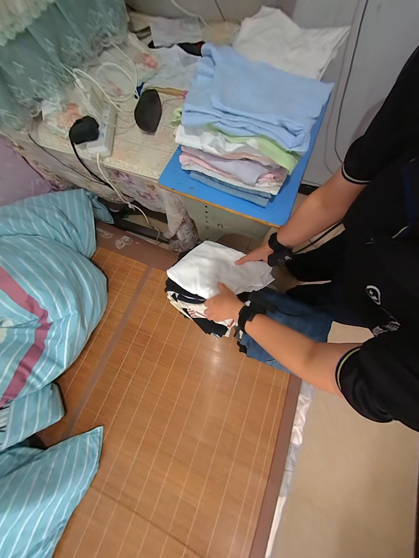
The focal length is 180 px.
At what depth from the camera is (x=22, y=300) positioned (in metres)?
0.552

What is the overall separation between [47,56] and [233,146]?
0.695m

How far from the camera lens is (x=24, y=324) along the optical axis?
628 millimetres

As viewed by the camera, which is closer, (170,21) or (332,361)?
(332,361)

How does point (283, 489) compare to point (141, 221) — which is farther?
point (141, 221)

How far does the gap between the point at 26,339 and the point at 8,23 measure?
910 mm

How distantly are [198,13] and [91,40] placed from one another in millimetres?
436

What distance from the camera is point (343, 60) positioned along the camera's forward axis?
2.427 ft

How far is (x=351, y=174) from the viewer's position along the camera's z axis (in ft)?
0.888

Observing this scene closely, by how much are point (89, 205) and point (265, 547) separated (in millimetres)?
1497

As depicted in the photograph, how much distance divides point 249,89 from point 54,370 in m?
0.997

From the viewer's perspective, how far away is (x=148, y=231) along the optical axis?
122.2 centimetres

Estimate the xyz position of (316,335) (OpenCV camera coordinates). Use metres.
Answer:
(0.347, 0.184, 0.572)

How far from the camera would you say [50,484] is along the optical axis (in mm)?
537

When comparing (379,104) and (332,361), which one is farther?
(379,104)

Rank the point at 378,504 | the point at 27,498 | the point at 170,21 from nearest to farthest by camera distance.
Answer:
1. the point at 27,498
2. the point at 170,21
3. the point at 378,504

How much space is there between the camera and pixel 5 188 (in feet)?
2.746

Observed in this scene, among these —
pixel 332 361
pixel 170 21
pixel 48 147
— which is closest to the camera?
pixel 332 361

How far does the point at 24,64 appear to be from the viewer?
1.673 ft

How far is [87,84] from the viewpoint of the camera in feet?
1.846

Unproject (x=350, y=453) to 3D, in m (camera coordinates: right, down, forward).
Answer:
(0.834, 1.035, 1.048)

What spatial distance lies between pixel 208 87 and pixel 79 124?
17.14 inches

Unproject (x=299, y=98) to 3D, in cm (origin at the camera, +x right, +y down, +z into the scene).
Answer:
(20.2, -40.4, 39.7)
